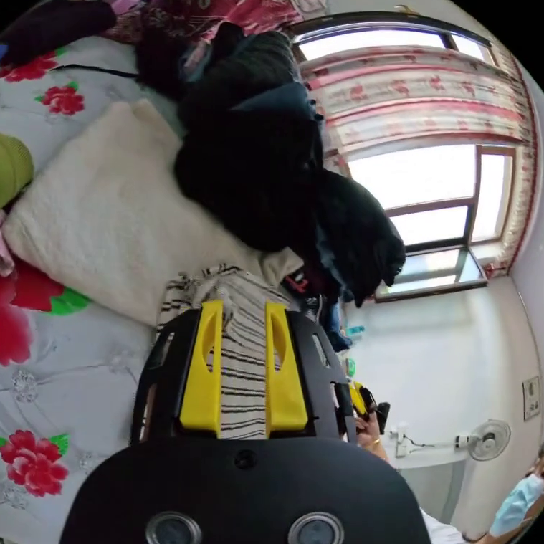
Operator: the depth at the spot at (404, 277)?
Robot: 256.6 centimetres.
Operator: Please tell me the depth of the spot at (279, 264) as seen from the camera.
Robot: 59.6 centimetres.
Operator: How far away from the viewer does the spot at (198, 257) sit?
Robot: 36.4 centimetres.
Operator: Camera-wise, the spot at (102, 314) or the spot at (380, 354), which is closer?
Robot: The spot at (102, 314).
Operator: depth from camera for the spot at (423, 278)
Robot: 247.7 centimetres.
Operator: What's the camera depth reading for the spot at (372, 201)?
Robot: 54.7 centimetres.
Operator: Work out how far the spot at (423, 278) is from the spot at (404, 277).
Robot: 30.1 centimetres.
